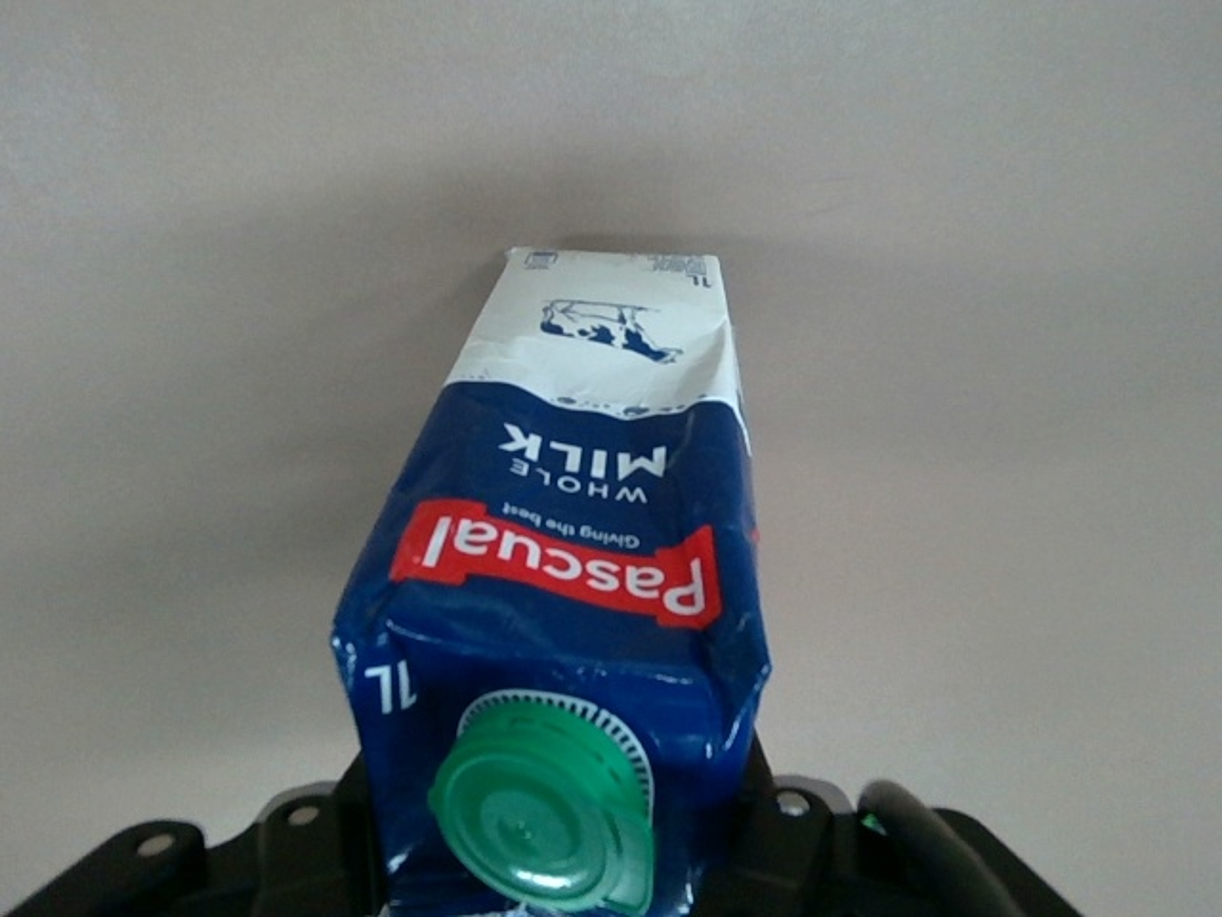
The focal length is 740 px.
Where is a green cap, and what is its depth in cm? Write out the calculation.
Position in the image: (537, 801)
Opposite edges: (436, 778), (651, 832)
Size in the image = sqrt((651 - 436)^2 + (832 - 778)^2) = 222 px
True size ≈ 2.9 cm
Distance from the camera = focal length * true size / size in the image = 740 * 2.9 / 222 = 9.7 cm
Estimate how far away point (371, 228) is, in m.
0.279
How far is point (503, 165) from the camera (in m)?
0.269
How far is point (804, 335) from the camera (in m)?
0.300
